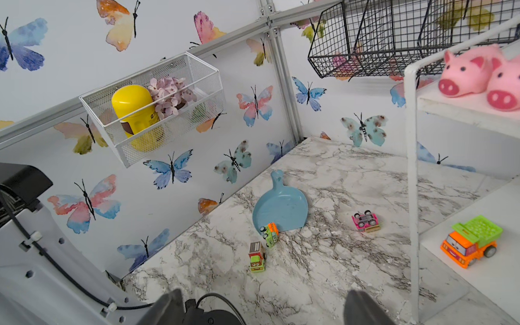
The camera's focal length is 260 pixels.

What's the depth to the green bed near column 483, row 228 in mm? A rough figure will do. Roughly 274 millimetres
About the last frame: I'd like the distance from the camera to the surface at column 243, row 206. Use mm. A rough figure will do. Roughly 740 millimetres
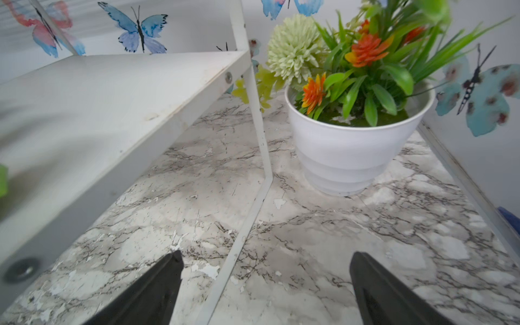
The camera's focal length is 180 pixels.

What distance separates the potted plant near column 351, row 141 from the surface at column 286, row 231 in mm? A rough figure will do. Roughly 122 millimetres
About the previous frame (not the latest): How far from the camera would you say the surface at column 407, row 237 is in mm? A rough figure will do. Roughly 511 millimetres
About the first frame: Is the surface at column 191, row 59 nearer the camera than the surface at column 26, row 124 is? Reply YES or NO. NO
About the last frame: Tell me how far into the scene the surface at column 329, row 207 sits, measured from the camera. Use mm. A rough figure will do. Roughly 226 millimetres
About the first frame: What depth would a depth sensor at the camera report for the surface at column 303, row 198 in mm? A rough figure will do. Roughly 671 millimetres
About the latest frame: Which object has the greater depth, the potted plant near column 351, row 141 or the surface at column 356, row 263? The potted plant near column 351, row 141
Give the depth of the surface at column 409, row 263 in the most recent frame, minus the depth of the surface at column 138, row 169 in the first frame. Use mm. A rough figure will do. -526 millimetres
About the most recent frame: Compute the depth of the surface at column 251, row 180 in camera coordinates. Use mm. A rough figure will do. Roughly 272 millimetres
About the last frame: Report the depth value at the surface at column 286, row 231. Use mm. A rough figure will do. Roughly 214 millimetres
